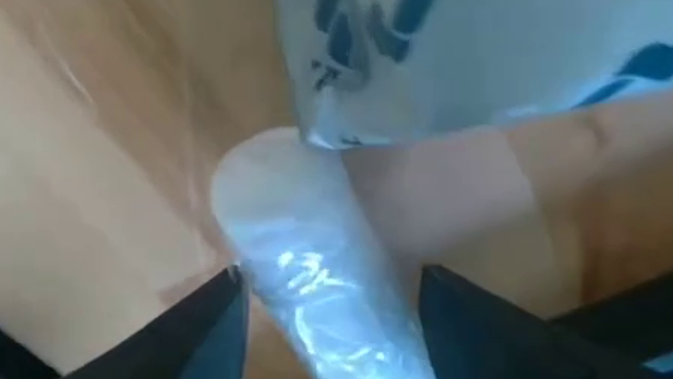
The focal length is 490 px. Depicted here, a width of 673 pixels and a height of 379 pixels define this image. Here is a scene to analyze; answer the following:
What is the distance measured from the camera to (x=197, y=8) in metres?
0.088

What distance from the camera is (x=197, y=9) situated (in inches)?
3.48

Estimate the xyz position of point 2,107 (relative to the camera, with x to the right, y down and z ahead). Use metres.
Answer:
(-0.069, -0.017, 0.095)

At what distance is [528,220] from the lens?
0.380 feet

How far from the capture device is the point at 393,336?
4.48 inches

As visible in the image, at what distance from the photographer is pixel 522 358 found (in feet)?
0.208

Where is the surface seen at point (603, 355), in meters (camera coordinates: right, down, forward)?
(0.034, 0.021, 0.064)

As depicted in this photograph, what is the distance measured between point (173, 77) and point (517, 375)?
0.079 metres

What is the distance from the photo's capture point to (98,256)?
115mm

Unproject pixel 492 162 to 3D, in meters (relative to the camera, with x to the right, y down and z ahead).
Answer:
(0.033, -0.006, 0.107)

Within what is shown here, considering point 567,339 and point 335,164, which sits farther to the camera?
point 335,164

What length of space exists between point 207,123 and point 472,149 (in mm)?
56

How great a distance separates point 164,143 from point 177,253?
29mm

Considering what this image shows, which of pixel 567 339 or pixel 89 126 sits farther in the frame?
pixel 89 126

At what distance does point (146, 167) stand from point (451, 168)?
0.067 m

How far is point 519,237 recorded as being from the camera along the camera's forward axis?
0.118 metres

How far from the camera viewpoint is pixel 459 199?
112 mm

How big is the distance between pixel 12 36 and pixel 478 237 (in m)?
0.107

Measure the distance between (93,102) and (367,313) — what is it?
7.4cm

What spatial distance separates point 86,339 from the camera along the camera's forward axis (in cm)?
12.6
